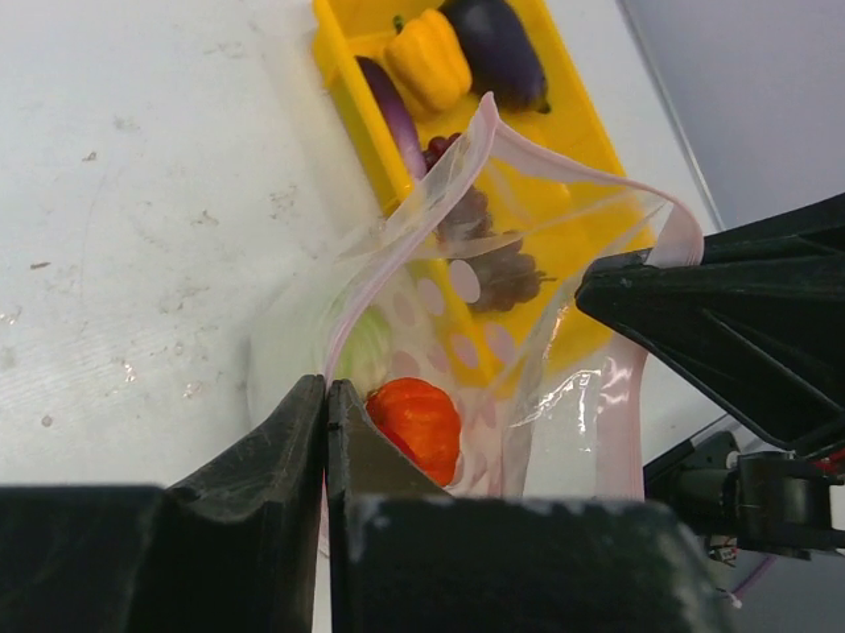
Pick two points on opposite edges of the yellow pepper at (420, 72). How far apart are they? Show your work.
Physical span ≈ 6.3 cm
Endpoints: (398, 87), (459, 46)
Span in the image = √((459 - 398)² + (87 - 46)²) = 73 px
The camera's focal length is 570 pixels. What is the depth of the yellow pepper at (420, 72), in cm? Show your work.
Depth = focal length × physical span / span in the image = 570 × 6.3 / 73 = 49.2 cm
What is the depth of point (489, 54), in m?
0.53
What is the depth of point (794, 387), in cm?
16.8
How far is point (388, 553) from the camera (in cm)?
3.0
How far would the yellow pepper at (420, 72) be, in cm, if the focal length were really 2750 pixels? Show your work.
Depth = focal length × physical span / span in the image = 2750 × 6.3 / 73 = 237.3 cm
